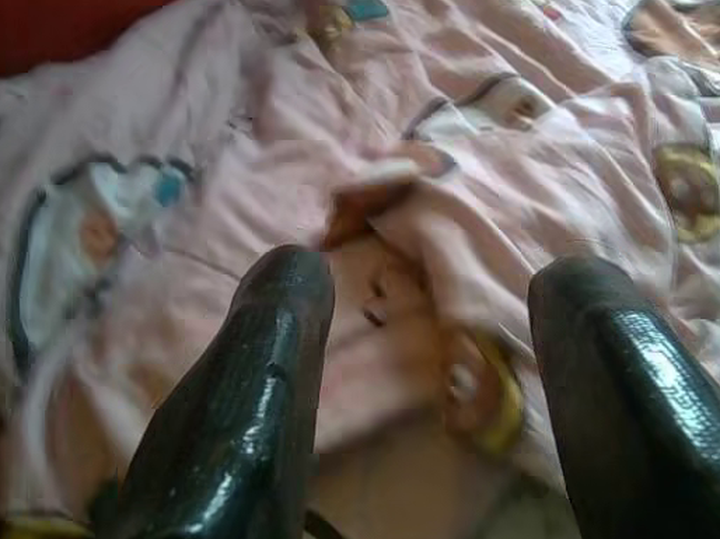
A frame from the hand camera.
Camera distance of pixel (x=610, y=238)?
[a] 0.328 metres [b] 0.212 metres
a
How far does pixel (x=174, y=399) lie from the point of view of this shot?
[a] 0.066 metres [b] 0.032 metres
a
What's the distance between pixel (x=619, y=28) and pixel (x=535, y=266)?
[a] 1.005 metres [b] 2.066 metres [c] 0.488 metres [d] 4.251 metres
c
